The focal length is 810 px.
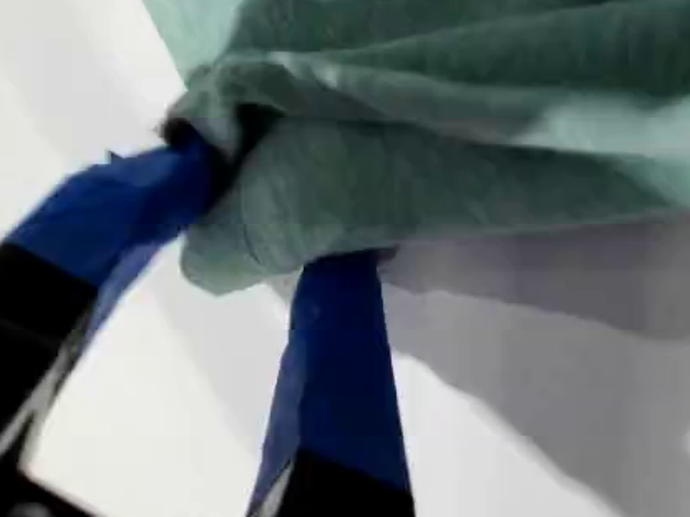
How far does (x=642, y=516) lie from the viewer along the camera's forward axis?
0.474 feet

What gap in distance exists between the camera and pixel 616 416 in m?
0.140

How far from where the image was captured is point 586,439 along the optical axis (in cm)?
14.5

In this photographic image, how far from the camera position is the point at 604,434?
0.142 metres

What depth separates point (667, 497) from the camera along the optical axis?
0.460ft

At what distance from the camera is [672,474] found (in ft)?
0.453

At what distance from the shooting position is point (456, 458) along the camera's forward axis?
0.535 feet

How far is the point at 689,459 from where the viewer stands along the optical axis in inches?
5.33
